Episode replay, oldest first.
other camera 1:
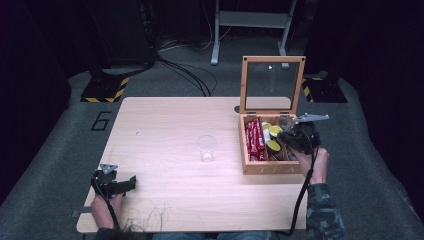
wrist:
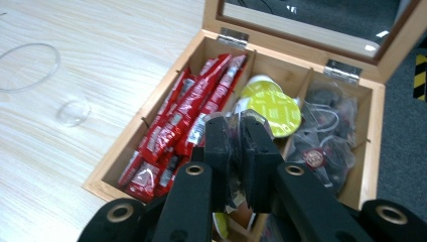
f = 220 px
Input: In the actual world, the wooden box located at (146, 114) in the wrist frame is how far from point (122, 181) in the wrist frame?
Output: 6.9 cm.
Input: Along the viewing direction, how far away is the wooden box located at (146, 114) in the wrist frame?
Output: 22.2 cm.
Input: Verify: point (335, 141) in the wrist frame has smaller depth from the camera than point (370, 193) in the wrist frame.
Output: Nope.
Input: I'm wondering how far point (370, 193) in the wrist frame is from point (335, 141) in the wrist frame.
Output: 5.5 cm.
